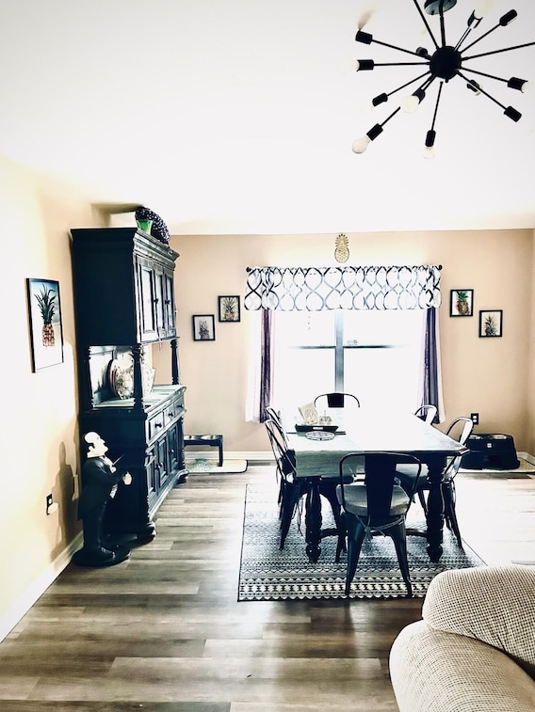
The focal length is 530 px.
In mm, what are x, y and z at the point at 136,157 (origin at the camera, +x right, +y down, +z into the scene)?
(-888, -1339, 3604)

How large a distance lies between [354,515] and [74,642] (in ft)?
5.39

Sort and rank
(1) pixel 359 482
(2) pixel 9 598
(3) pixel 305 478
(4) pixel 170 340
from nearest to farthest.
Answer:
(2) pixel 9 598 < (3) pixel 305 478 < (1) pixel 359 482 < (4) pixel 170 340

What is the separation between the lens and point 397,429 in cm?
396

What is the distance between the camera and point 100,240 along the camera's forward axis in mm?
3796

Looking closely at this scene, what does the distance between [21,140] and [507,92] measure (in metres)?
2.80

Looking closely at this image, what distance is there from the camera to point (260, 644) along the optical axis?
261 centimetres

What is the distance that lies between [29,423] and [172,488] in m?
2.11

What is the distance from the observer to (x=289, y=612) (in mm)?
2899

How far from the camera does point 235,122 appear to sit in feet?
11.1

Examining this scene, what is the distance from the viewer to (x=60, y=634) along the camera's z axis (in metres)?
2.72

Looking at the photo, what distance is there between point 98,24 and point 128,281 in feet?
5.92

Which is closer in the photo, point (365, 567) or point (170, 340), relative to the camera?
point (365, 567)

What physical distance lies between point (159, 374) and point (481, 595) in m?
4.84

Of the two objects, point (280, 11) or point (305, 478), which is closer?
point (280, 11)

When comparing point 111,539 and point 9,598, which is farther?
point 111,539

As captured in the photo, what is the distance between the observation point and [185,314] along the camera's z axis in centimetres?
582

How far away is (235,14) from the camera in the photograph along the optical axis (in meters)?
2.38

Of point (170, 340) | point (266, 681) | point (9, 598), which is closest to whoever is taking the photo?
point (266, 681)

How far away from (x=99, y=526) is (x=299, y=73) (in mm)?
3030

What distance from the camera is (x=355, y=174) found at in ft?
14.3

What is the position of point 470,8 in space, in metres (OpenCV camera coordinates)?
(0.93, -1.60, 2.50)

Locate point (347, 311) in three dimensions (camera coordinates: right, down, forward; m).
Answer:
(0.88, -0.49, 5.88)
